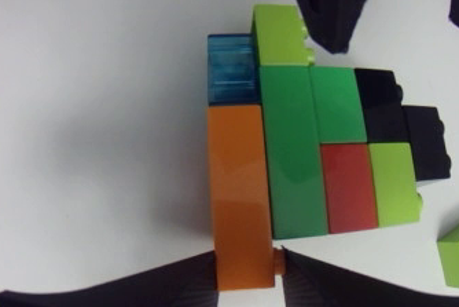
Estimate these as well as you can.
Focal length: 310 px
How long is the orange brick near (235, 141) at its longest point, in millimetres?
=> 62
